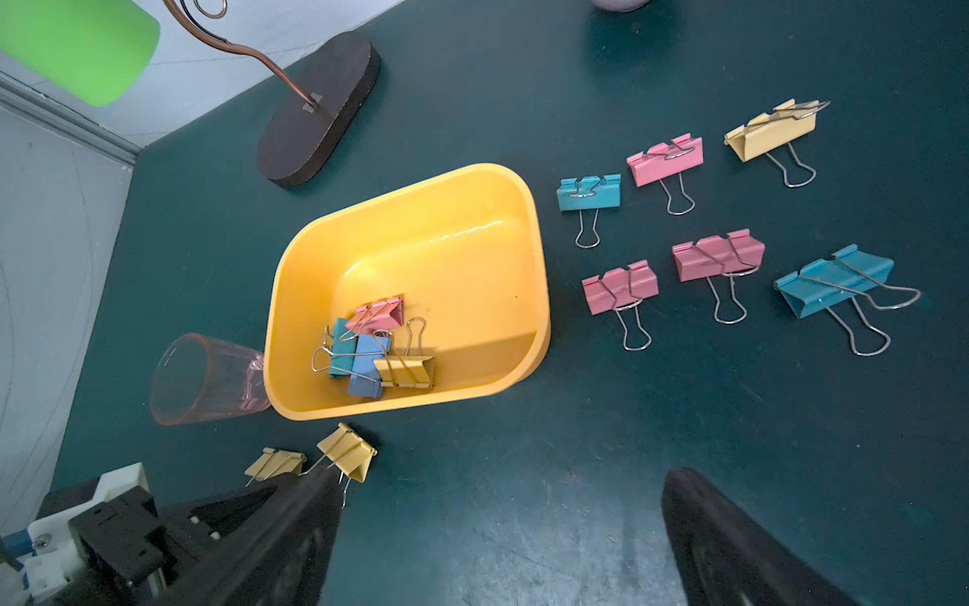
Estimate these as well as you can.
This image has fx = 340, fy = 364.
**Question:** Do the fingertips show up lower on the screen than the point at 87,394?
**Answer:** yes

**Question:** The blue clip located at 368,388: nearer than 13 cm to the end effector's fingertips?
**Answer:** no

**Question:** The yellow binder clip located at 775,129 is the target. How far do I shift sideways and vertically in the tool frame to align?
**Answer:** 20.7 cm right and 7.9 cm up

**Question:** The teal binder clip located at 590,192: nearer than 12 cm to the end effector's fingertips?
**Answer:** no

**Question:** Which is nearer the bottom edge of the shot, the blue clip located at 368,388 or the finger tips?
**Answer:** the finger tips

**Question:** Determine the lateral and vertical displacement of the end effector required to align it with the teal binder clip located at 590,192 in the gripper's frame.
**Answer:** 7.6 cm right and 3.5 cm up

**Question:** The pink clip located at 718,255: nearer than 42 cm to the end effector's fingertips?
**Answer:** yes

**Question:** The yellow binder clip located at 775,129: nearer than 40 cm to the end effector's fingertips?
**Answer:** yes

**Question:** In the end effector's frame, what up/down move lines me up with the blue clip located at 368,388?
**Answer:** 11.8 cm down

